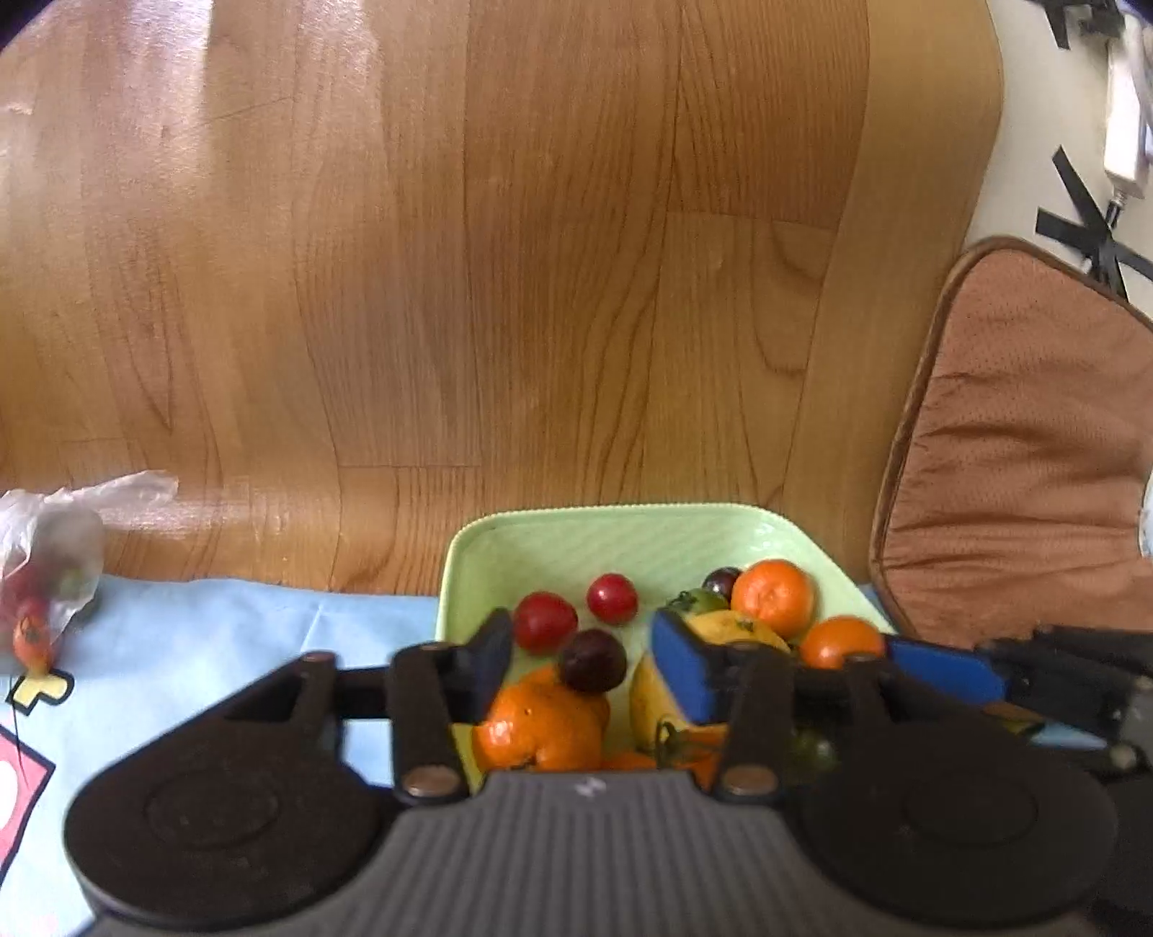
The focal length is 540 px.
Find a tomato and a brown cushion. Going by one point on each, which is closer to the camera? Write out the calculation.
Tomato: at (610, 597), depth: about 25.5 cm
Brown cushion: at (1007, 522), depth: about 30.4 cm
Compare the depths: 25.5 < 30.4
Answer: tomato
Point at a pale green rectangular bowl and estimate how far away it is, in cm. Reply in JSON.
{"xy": [666, 548], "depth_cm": 27.8}
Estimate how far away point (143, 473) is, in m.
0.240
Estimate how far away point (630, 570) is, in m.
0.278
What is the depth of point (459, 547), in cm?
23.3
